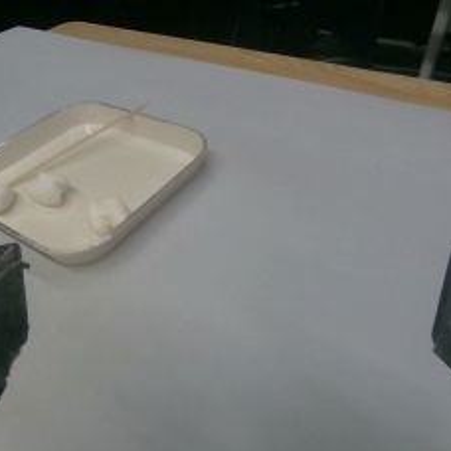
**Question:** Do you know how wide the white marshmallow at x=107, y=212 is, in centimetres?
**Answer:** 2.4 centimetres.

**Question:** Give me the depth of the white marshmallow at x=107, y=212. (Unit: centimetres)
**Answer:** 27.5 centimetres.

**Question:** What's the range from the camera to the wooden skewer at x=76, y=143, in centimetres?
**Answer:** 36.2 centimetres.

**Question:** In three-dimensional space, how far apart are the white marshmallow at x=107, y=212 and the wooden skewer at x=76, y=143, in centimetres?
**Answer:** 11.5 centimetres.

